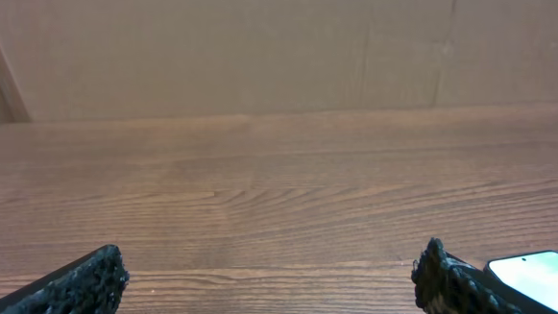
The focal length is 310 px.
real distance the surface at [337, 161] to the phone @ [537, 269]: 247 millimetres
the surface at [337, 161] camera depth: 456 millimetres
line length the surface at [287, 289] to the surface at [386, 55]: 465 millimetres
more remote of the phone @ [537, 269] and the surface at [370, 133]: The surface at [370, 133]
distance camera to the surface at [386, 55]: 573 millimetres
